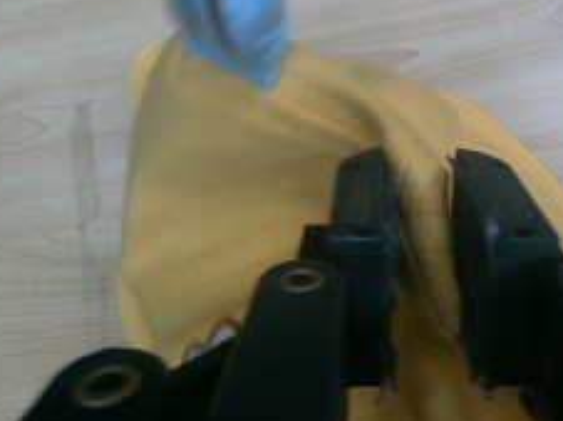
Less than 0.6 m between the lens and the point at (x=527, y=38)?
Yes.
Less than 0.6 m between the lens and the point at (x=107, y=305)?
Yes.
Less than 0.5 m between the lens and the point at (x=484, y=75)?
Yes.
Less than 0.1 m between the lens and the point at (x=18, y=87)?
No.
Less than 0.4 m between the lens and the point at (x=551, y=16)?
Yes.
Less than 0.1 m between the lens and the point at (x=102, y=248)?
No.
